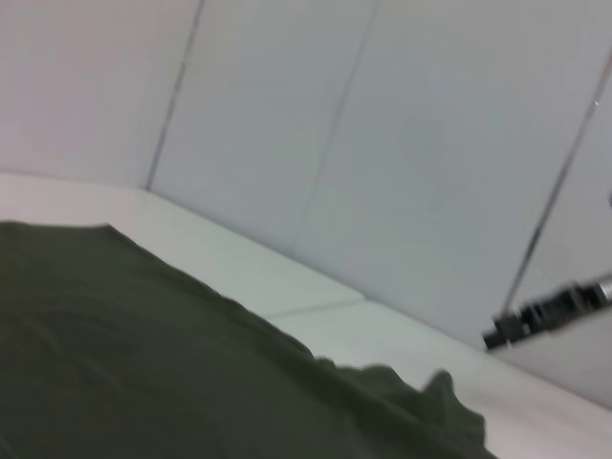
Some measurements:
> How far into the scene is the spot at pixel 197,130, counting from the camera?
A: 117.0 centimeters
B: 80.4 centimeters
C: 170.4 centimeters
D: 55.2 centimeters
A
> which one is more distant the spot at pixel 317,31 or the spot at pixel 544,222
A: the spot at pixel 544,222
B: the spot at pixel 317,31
B
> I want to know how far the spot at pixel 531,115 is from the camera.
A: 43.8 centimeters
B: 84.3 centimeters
B
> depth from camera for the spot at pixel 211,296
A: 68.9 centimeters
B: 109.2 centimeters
A
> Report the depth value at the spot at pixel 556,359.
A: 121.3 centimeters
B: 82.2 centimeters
B
